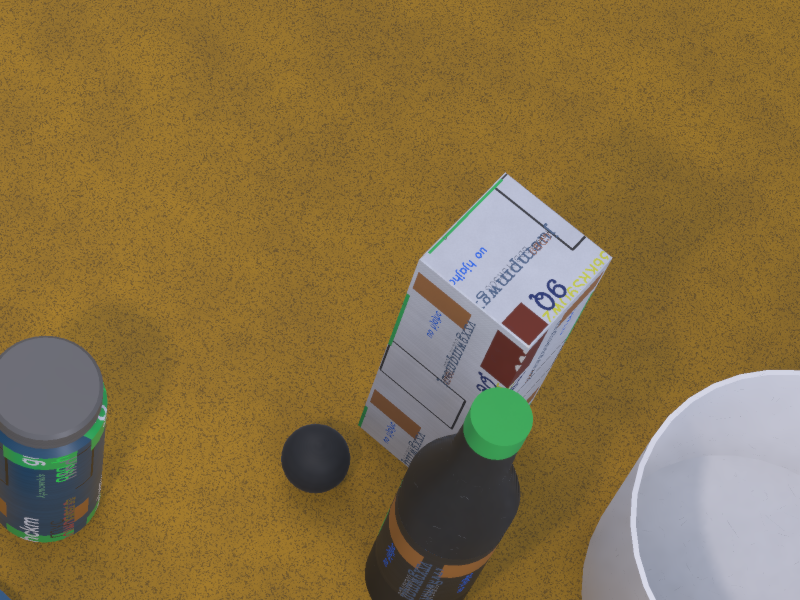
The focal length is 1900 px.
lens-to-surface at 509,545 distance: 43.7 in
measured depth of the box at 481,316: 37.1 in
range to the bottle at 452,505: 37.0 in
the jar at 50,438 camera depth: 36.9 in
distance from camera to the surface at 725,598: 43.8 in
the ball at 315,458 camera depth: 42.3 in
